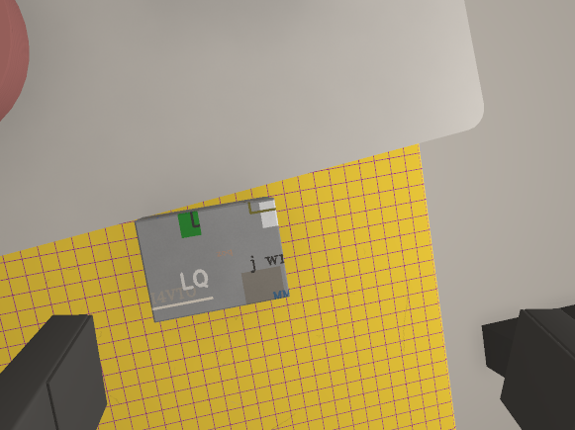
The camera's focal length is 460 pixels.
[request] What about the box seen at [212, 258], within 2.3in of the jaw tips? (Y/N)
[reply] N
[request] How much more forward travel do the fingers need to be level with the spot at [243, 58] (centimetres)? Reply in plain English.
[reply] Along the tool axis, the spot at [243, 58] sits beyond the tool tip by 18.8cm.
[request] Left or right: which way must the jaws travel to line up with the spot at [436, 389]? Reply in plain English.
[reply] Horizontally, the spot at [436, 389] is offset from the gripper to the right.
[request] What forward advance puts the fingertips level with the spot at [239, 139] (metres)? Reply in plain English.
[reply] Only counting the approach direction, the spot at [239, 139] is forward of the fingertip plane by 0.176m.
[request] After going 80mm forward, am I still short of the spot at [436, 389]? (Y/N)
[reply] Y
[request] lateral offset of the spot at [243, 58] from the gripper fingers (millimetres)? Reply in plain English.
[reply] To line the gripper up with the spot at [243, 58], it needs to move 17mm left.
